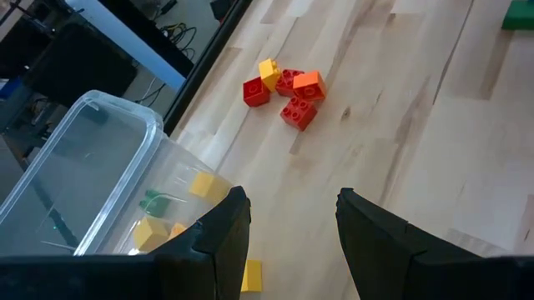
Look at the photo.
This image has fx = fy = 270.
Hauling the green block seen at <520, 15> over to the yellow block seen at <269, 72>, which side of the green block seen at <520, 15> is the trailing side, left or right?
Right

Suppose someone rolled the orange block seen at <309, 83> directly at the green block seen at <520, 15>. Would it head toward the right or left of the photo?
Right

